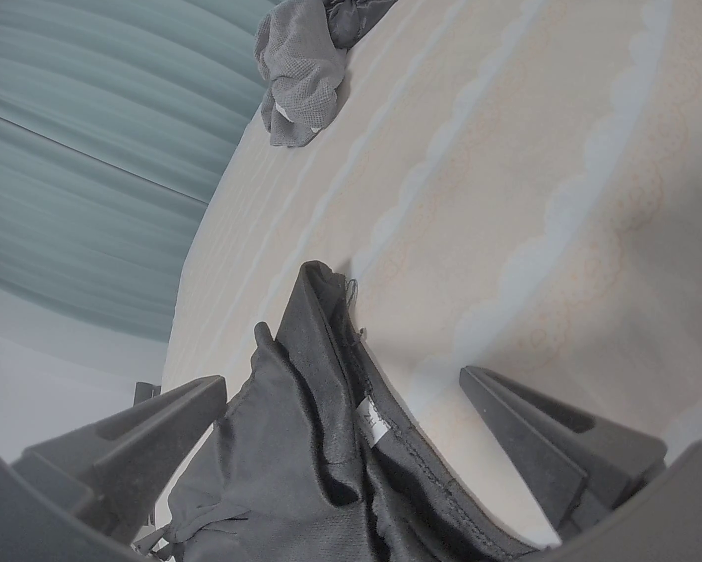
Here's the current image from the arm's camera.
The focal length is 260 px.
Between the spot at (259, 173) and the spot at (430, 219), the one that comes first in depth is the spot at (430, 219).
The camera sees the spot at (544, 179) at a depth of 80 millimeters.
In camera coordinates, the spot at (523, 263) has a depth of 83 millimeters.
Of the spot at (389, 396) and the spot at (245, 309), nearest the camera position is the spot at (389, 396).
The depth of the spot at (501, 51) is 98 millimeters.
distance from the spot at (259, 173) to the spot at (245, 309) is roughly 269 millimeters
